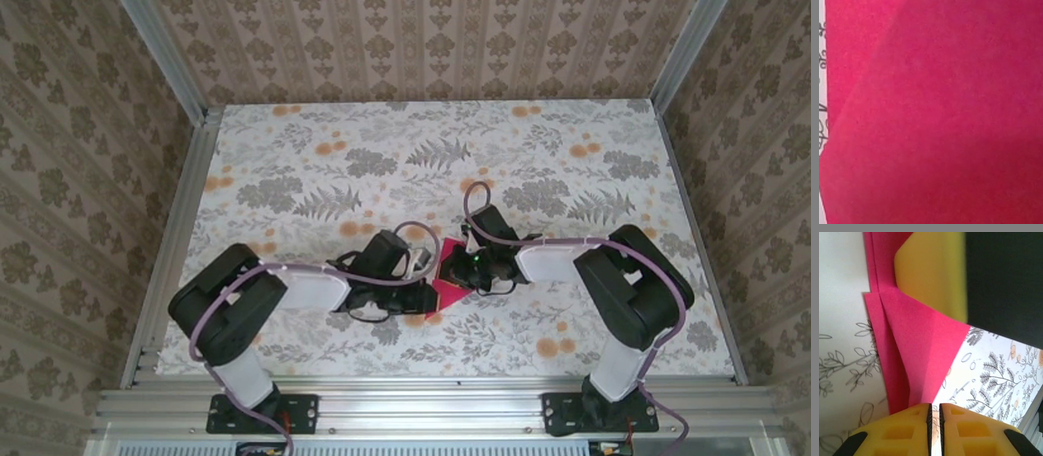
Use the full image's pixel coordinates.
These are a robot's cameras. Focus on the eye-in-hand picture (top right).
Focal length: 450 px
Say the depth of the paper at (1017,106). Depth: 0.061 m.
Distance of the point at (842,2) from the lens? I'd estimate 0.075 m.
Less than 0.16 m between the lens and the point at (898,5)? Yes.
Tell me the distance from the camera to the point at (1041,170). Estimated at 0.061 m.
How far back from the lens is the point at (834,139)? Approximately 0.081 m.
